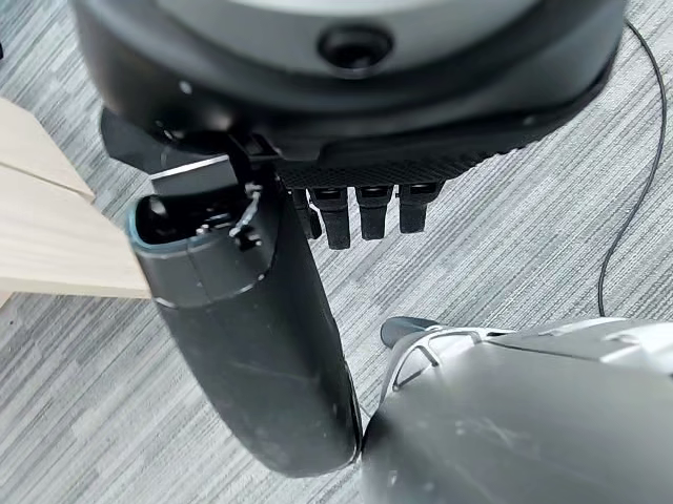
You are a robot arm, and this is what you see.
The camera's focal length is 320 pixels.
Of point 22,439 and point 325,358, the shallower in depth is point 325,358.
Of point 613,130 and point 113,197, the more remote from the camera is point 113,197.
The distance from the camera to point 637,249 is 506 mm.
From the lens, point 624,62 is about 528 mm away.
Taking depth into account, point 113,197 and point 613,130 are 1013 mm apart.
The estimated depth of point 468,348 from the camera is 146 mm.
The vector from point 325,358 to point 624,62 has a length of 753 mm.
